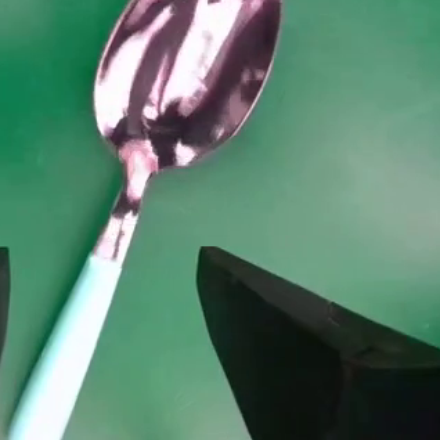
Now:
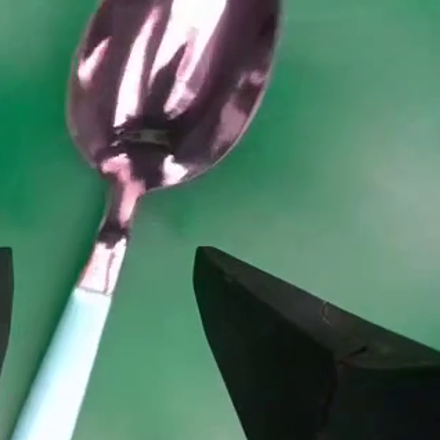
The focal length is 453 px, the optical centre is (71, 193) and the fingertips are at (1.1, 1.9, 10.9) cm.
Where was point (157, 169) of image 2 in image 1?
[168, 151]
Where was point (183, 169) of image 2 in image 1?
[191, 152]
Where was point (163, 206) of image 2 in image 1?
[171, 187]
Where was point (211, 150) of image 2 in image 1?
[215, 136]
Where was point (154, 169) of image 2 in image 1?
[165, 151]
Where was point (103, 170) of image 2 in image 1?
[118, 151]
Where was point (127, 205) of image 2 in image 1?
[140, 182]
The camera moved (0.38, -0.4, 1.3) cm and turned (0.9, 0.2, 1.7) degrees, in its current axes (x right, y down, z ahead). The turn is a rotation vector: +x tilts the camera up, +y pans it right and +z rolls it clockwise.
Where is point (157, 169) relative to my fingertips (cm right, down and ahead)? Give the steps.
In image 1: (168, 151)
Lens distortion: small
Without the rotation = (168, 151) rotated by (-0.9, -0.2, -1.7) degrees = (165, 155)
Disparity in y = 155 − 169 = -14 px
Pixels from centre = 155 − 193 = -38 px
Depth = (focal length × move down − pixels from centre × move ahead) / disparity = (453 × (-0.4) − (-38) × 1.3) / (-14) = (-181.2 − (-49.4)) / (-14) = -131.8 / (-14) = 9.4 cm
Right of the camera = (x − centre x) × depth / focal length = (157 − 71) × 9.4 / 453 = 1.8 cm
Down from the camera = (y − centre y) × depth / focal length = (169 − 193) × 9.4 / 453 = -0.5 cm
From the fingertips = (right, down, depth) − fingertips = (1.8, -0.5, 9.4) − (1.1, 1.9, 10.9) = (0.7, -2.4, -1.5) cm
If I closed now, would that point be between the fingertips? no
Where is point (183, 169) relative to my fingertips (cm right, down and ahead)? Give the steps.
In image 1: (191, 152)
Lens distortion: small
Without the rotation = (191, 152) rotated by (-0.9, -0.2, -1.7) degrees = (188, 156)
Disparity in y = 156 − 169 = -13 px
Pixels from centre = 156 − 193 = -37 px
Depth = (focal length × move down − pixels from centre × move ahead) / disparity = (453 × (-0.4) − (-37) × 1.3) / (-13) = (-181.2 − (-48.1)) / (-13) = -133.1 / (-13) = 10.2 cm
Right of the camera = (x − centre x) × depth / focal length = (183 − 71) × 10.2 / 453 = 2.5 cm
Down from the camera = (y − centre y) × depth / focal length = (169 − 193) × 10.2 / 453 = -0.5 cm
From the fingertips = (right, down, depth) − fingertips = (2.5, -0.5, 10.2) − (1.1, 1.9, 10.9) = (1.4, -2.4, -0.7) cm
If I closed now, would that point be between the fingertips? no
